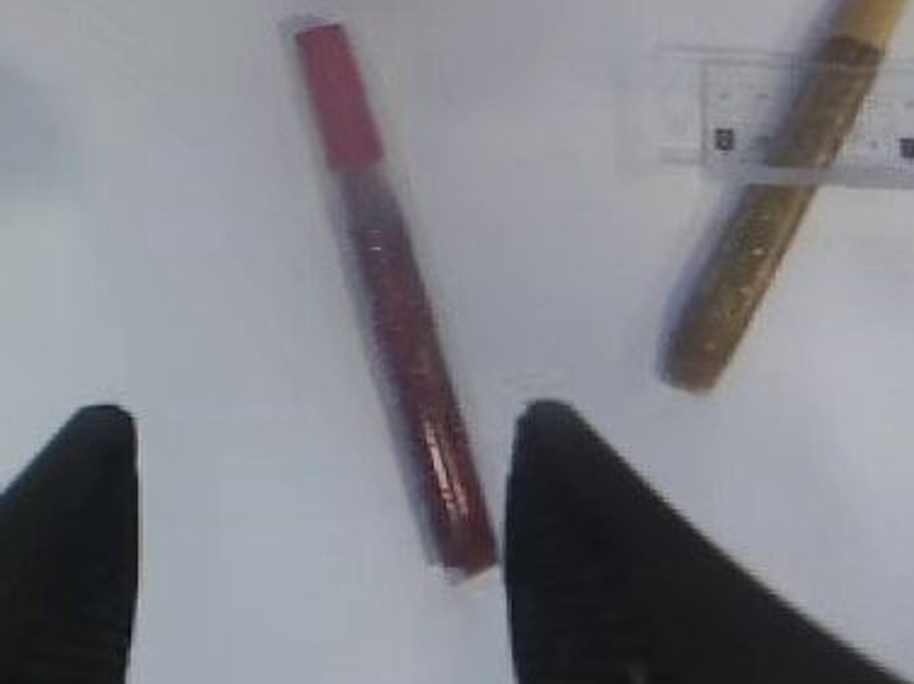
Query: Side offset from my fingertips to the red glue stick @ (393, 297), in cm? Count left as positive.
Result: -1.7
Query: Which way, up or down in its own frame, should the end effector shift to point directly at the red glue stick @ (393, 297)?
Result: down
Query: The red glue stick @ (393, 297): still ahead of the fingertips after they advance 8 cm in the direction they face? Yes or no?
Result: Yes
